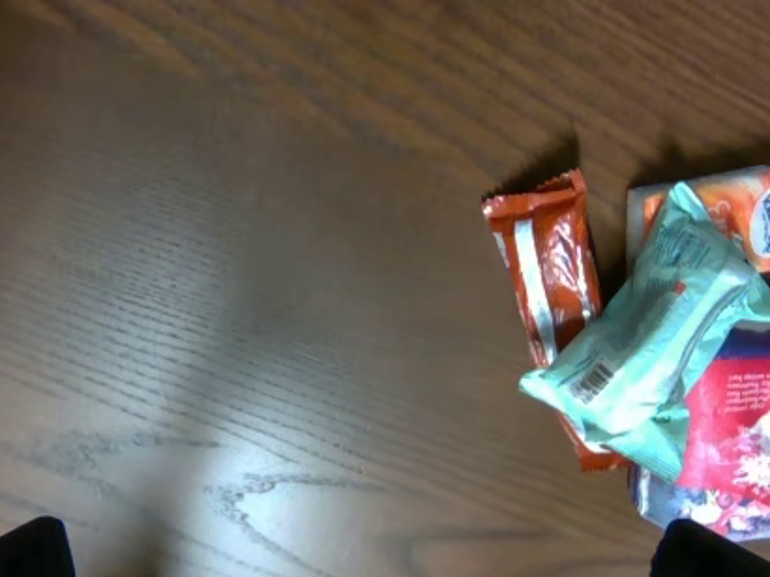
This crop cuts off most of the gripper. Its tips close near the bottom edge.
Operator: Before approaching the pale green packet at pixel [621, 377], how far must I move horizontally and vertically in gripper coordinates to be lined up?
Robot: right 12.2cm / down 6.8cm
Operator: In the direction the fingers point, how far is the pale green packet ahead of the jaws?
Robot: 17.5cm
